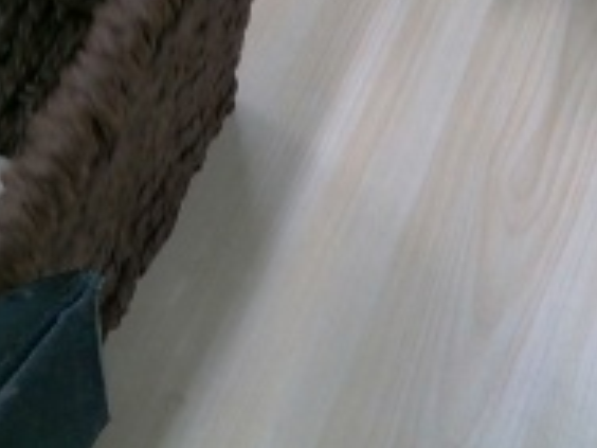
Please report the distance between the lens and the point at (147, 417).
19.0 cm

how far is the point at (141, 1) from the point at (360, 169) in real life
14.0 cm

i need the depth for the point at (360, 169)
23.1 cm

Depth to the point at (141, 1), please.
9.9 cm

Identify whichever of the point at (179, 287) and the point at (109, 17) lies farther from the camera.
the point at (179, 287)

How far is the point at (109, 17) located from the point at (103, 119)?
1.4 cm

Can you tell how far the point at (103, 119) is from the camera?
9.6 cm

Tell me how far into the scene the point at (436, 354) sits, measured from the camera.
21.3 cm

